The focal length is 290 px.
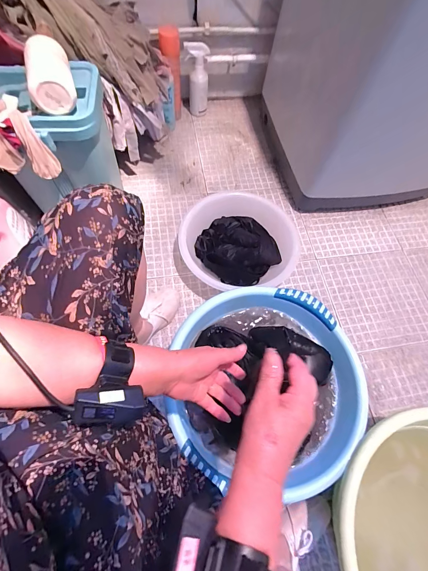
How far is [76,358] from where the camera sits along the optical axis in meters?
0.320

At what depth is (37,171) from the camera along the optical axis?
578 millimetres

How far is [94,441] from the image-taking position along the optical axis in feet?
1.073

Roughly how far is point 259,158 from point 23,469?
1083mm

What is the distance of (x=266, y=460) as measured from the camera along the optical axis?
0.903 ft

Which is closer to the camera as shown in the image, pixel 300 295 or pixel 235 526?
pixel 235 526

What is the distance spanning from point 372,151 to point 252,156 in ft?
1.318

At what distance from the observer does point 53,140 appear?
1.815ft

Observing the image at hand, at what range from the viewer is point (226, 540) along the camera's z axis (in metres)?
0.248

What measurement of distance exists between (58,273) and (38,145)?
0.357 meters

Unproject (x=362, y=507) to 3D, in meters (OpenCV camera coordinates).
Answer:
(0.268, 0.400, 0.524)

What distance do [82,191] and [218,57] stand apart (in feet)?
3.045

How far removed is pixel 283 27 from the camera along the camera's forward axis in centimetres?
88.2

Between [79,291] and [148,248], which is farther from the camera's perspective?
[148,248]

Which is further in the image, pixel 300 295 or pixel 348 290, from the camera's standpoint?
pixel 348 290

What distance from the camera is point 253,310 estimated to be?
70.1 centimetres

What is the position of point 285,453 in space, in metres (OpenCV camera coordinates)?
(0.069, 0.164, 0.283)

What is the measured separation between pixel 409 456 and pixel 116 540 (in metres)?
0.593

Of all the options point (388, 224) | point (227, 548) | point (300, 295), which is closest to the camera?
point (227, 548)

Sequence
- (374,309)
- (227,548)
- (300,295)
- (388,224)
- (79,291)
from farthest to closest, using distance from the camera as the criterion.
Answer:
(388,224)
(374,309)
(300,295)
(79,291)
(227,548)

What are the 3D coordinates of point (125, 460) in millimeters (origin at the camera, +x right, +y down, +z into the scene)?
(-108, 214, 354)

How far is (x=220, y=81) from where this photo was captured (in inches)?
42.89

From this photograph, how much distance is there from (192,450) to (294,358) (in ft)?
1.032
